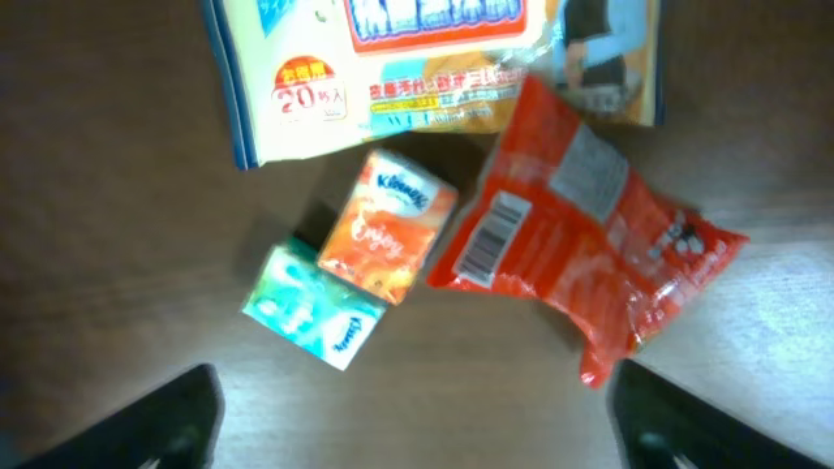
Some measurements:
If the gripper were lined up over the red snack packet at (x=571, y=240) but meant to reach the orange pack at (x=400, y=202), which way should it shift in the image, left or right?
left

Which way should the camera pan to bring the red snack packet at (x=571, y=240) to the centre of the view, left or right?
right

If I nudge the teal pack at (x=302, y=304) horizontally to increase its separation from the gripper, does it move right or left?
left

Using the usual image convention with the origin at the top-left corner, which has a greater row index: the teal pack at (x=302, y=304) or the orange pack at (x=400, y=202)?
the teal pack

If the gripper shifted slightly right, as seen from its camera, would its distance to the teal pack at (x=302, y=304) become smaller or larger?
larger

